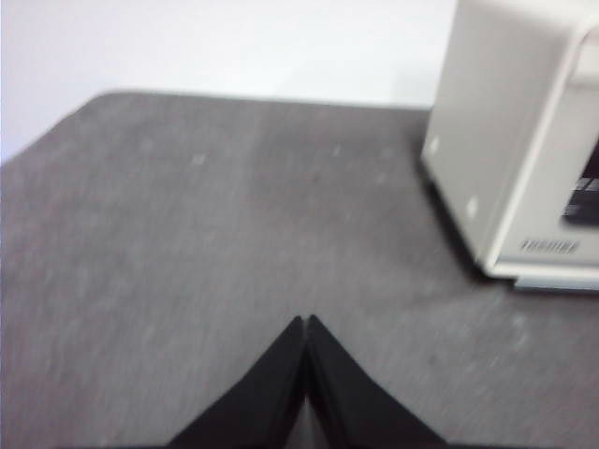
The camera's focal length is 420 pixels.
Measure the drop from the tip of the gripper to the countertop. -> about 136 millimetres
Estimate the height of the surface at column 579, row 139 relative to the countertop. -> about 137 millimetres
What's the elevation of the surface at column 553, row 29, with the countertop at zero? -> about 195 millimetres
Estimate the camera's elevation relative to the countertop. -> about 229 millimetres
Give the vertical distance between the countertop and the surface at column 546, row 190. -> about 100 millimetres
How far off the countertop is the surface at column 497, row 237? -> about 59 millimetres
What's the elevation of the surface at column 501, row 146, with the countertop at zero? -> about 117 millimetres
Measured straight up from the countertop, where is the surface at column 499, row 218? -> about 73 millimetres
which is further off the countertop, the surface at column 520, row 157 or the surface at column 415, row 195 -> the surface at column 520, row 157
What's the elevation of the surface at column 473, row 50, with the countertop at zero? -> about 160 millimetres
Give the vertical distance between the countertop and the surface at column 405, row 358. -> about 0 millimetres
